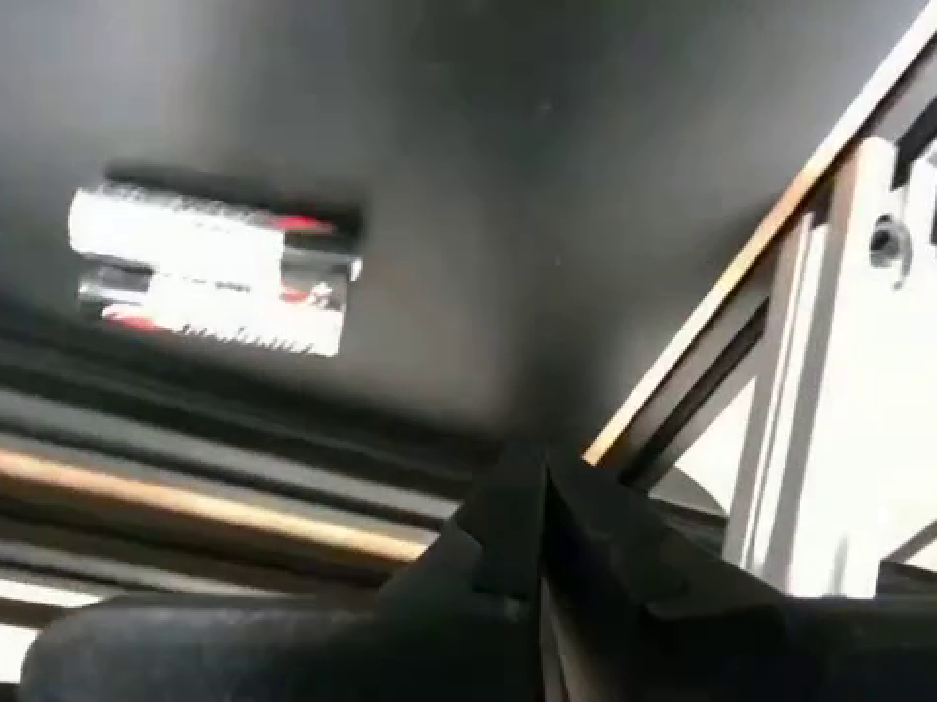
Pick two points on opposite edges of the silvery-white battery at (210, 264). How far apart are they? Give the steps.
True span ≈ 2.8 cm
Edges: (197, 336), (221, 204)
Apparent span = √((221 − 197)² + (336 − 204)²) = 134 px
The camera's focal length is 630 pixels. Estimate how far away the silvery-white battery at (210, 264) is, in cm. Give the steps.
Distance from the camera = focal length × true span ÷ apparent span = 630 × 2.8 ÷ 134 = 13.2 cm
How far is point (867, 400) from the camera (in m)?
0.12
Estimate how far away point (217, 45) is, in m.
0.11
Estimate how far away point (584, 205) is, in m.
0.14
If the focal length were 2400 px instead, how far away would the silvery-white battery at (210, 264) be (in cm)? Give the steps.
Distance from the camera = focal length × true span ÷ apparent span = 2400 × 2.8 ÷ 134 = 50.1 cm
